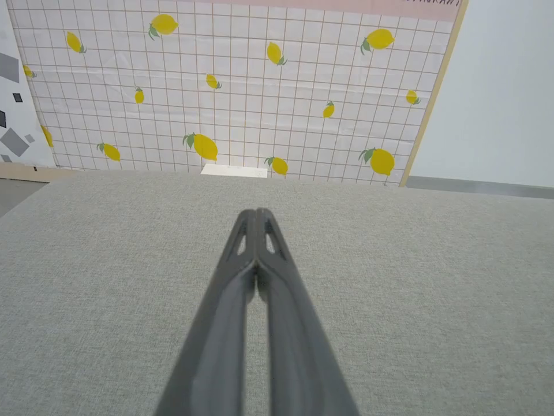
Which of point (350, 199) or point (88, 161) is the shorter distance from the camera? point (350, 199)
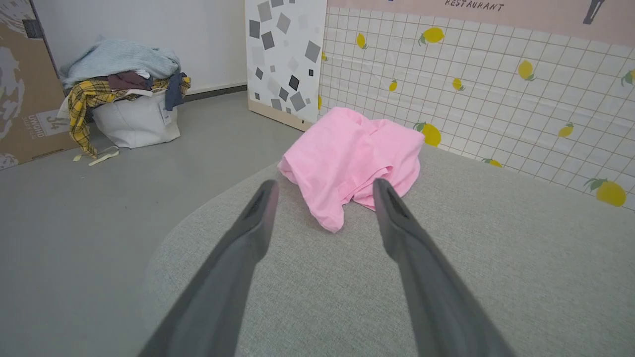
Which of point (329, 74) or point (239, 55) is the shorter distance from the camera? point (329, 74)
